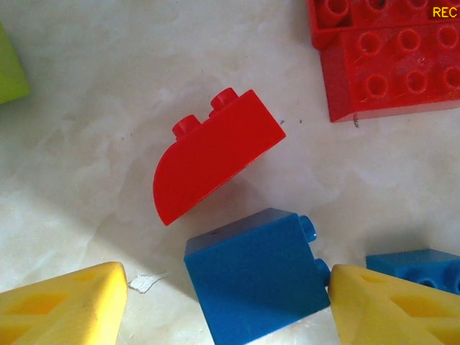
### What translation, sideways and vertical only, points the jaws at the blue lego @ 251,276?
Move 0.7cm to the right and 0.6cm up to align with the blue lego @ 251,276.

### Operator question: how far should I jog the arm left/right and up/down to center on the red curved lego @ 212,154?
0.5cm to the left and 3.9cm up to line up with the red curved lego @ 212,154.

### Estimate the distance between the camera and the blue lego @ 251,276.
About 8.7cm from the camera.

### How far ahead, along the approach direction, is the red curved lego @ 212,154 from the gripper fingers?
Estimated 1.2cm.

